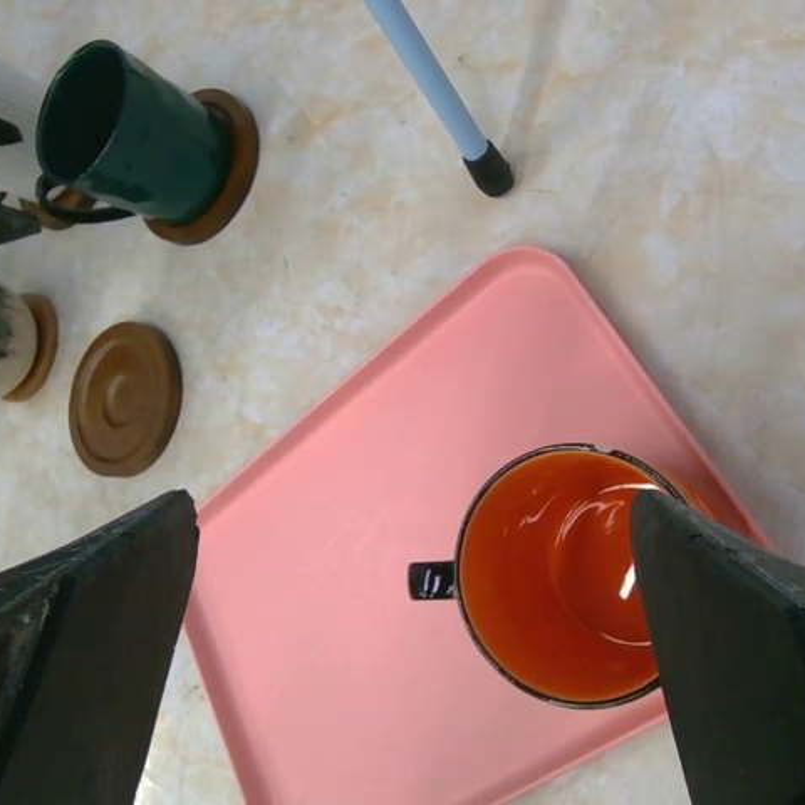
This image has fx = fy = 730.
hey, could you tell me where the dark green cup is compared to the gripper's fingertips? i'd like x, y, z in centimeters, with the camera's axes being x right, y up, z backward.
(-17.0, 17.5, -27.0)
